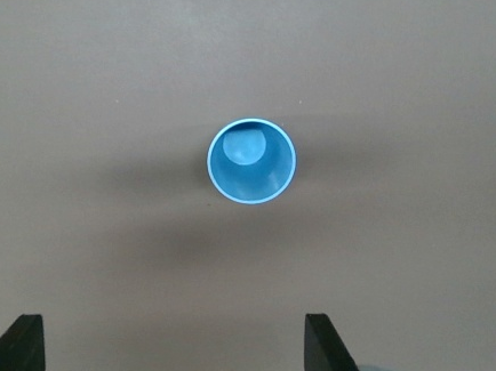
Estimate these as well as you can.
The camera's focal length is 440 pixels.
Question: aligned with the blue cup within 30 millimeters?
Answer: no

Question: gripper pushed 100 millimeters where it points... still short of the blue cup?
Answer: yes

